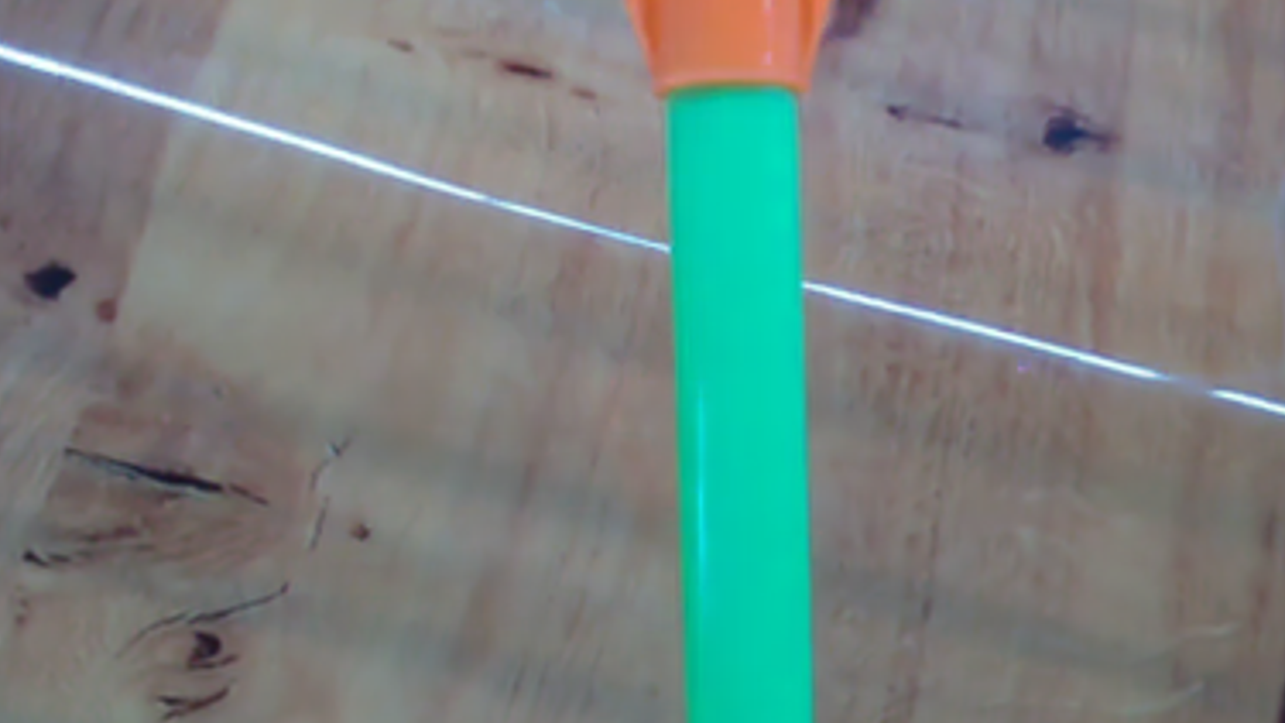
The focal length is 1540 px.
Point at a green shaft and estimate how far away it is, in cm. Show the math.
Position in the image: (728, 125)
Edges: (682, 579), (805, 575)
Apparent size = sqrt((805 - 682)^2 + (579 - 575)^2) = 123 px
Real size ≈ 1.1 cm
Distance from the camera = focal length * real size / apparent size = 1540 * 1.1 / 123 = 13.8 cm
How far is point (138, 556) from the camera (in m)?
0.33
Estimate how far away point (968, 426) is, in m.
0.35
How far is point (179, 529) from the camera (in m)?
0.33
